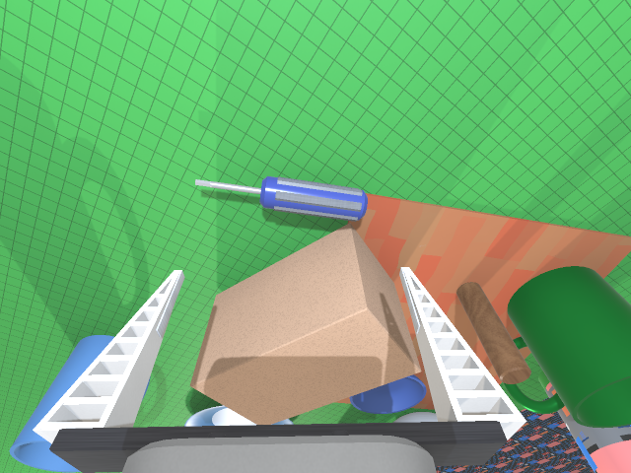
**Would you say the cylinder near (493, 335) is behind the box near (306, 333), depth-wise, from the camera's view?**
yes

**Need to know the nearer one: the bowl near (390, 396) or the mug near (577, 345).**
the mug

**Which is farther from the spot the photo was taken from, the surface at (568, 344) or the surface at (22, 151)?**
the surface at (568, 344)

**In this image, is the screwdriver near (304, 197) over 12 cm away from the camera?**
yes

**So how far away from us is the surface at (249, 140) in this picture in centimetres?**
roughly 21.7 cm

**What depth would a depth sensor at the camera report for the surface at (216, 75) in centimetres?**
roughly 19.4 cm

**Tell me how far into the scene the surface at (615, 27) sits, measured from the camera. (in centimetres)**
roughly 18.5 cm

